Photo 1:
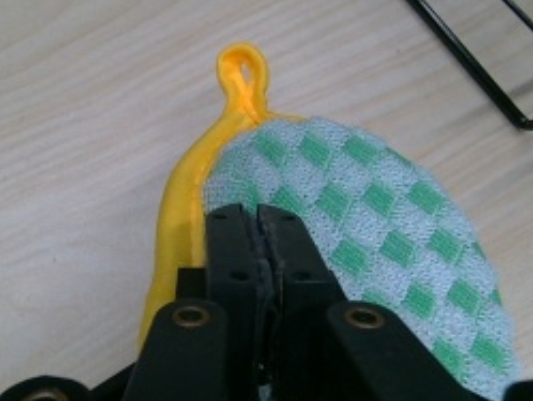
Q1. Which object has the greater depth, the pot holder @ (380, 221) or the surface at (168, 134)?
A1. Of the pot holder @ (380, 221) and the surface at (168, 134), the camera is farther from the surface at (168, 134).

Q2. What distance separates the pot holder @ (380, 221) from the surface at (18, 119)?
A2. Between the pot holder @ (380, 221) and the surface at (18, 119), the distance is 14.6 centimeters.

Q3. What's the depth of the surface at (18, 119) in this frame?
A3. The estimated depth of the surface at (18, 119) from the camera is 18.1 centimeters.

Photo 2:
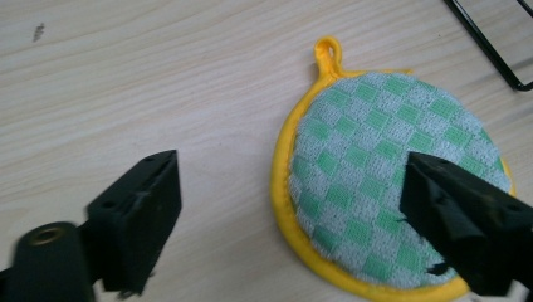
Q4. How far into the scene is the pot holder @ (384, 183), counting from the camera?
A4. The pot holder @ (384, 183) sits 12.9 centimeters from the camera.

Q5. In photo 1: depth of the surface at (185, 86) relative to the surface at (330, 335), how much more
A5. Along the optical axis, the surface at (185, 86) lies beyond the surface at (330, 335) by 12.2 centimeters.

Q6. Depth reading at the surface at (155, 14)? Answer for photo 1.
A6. The distance between the lens and the surface at (155, 14) is 20.7 centimeters.

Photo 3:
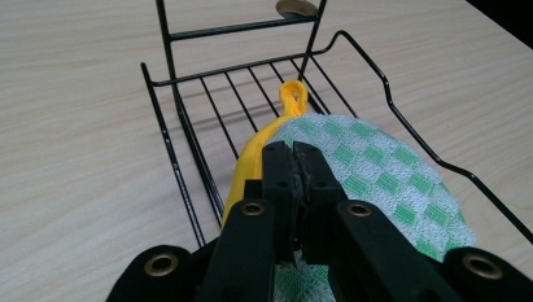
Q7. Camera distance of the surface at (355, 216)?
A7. The distance between the camera and the surface at (355, 216) comes out to 7.1 centimeters.

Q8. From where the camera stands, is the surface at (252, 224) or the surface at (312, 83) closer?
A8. Of the surface at (312, 83) and the surface at (252, 224), the one nearer the lens is the surface at (252, 224).

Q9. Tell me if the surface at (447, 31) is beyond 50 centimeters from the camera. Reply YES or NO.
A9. NO.

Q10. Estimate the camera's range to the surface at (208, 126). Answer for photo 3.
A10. The surface at (208, 126) has a depth from the camera of 21.1 centimeters.

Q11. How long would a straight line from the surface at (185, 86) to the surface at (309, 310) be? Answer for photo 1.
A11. Measured point to point, the surface at (185, 86) and the surface at (309, 310) are 13.7 centimeters apart.

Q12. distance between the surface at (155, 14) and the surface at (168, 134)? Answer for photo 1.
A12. distance from the surface at (155, 14) to the surface at (168, 134) is roughly 6.2 centimeters

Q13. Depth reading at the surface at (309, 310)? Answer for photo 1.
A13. The camera is separated from the surface at (309, 310) by 8.2 centimeters.

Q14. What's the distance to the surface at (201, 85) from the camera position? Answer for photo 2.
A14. The camera is separated from the surface at (201, 85) by 17.7 centimeters.

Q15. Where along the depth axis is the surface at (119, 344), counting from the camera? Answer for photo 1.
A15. Measured from the camera, the surface at (119, 344) is 15.3 centimeters away.

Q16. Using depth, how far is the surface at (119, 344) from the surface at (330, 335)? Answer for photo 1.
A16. The surface at (119, 344) and the surface at (330, 335) sit about 10.5 centimeters from each other.

